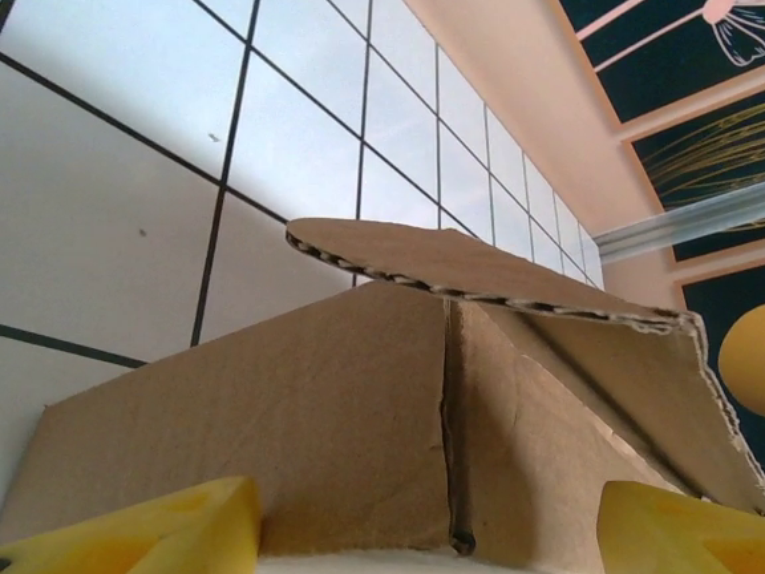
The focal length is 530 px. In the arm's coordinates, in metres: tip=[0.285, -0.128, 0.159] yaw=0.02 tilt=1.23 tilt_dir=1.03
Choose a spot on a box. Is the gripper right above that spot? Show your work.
Box: pixel (345, 432)
Spot straight below the gripper: (430, 505)
Error right in the image ≈ -0.011 m
Error up in the image ≈ 0.012 m
Image right, in the arm's axes = (cos(yaw), sin(yaw)) = (cos(0.02), sin(0.02)) = (1.000, 0.020)
Image up, in the arm's axes = (-sin(yaw), cos(yaw)) = (-0.020, 1.000)
Move = error right · image right + error up · image up = -0.011 · (1.000, 0.020) + 0.012 · (-0.020, 1.000) = (-0.011, 0.012) m
Goal = tip + move = (0.285, -0.128) + (-0.011, 0.012) = (0.274, -0.116) m
Length of the move = √((-0.011)² + 0.012²) = 0.016 m
Lined up (within 0.02 m)? 0.016 < 0.02, so yes
